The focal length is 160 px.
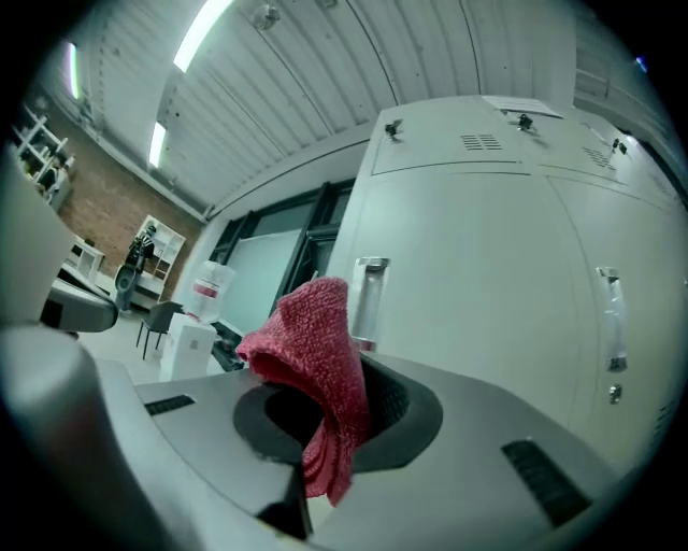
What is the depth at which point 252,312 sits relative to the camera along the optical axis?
1.54 meters

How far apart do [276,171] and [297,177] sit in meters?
0.36

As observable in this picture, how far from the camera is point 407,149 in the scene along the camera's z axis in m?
0.27

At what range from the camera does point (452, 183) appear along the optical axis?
187 mm

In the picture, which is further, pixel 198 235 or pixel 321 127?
pixel 198 235

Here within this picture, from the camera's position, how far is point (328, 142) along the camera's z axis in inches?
56.65

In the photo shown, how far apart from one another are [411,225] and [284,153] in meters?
2.25

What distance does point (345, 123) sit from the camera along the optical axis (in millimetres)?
1264

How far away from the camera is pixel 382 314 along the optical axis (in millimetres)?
163

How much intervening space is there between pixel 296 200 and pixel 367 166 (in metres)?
2.02

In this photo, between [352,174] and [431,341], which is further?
[352,174]

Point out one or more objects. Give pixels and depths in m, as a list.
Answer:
- cloth (315, 345): 0.054 m
- handle (368, 301): 0.176 m

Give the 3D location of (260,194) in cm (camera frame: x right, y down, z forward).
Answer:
(-128.4, -118.7, 218.5)

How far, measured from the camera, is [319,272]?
4.720ft

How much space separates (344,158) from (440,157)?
1.51 meters

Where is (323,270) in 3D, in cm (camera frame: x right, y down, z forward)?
(-19.2, -1.2, 142.2)

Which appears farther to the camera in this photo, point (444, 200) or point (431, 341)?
point (444, 200)

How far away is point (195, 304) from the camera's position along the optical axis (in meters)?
0.90
